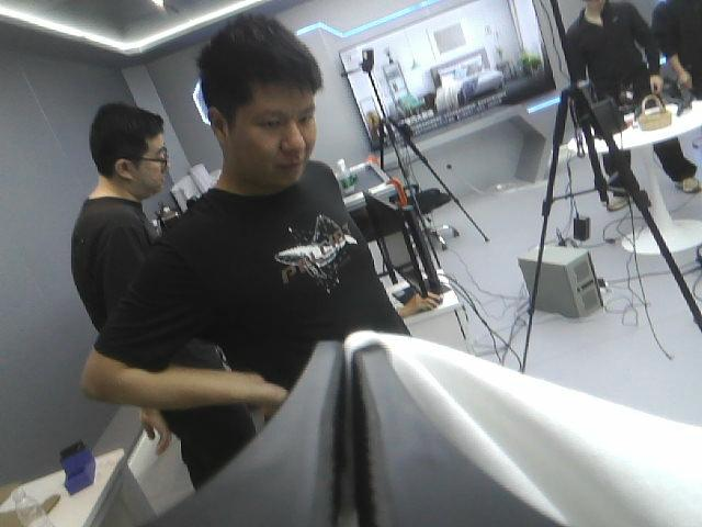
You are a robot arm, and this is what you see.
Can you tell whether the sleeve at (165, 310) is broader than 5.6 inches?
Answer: no
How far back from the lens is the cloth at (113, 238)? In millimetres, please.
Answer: 1097 millimetres.
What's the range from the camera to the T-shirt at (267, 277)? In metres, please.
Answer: 0.735 metres or so.
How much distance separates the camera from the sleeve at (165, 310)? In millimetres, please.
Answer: That's 715 millimetres.
